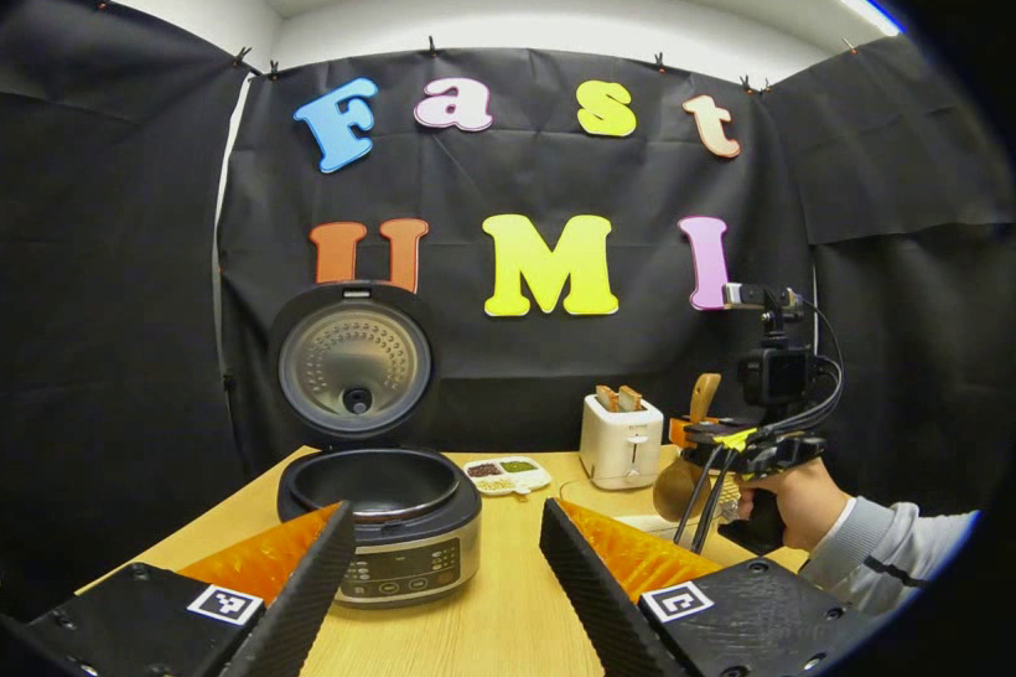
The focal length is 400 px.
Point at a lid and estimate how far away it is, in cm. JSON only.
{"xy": [347, 340], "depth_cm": 46.6}
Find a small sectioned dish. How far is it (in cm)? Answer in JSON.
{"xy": [513, 473], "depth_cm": 70.3}
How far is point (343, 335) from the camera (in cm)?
46.2
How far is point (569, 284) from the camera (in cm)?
92.8
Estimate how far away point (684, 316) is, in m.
0.871
